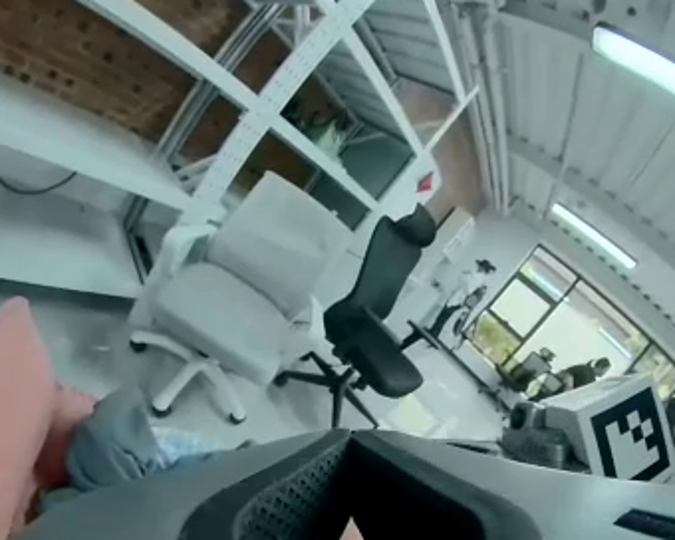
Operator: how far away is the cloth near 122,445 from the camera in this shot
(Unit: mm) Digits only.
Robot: 281
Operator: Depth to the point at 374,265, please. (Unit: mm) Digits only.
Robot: 1518
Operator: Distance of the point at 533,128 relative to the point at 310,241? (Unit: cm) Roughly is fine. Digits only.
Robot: 312
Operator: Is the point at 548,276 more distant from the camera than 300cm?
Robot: yes
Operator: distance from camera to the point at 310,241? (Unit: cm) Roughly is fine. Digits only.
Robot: 125
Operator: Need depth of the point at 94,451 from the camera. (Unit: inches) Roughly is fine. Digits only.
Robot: 11
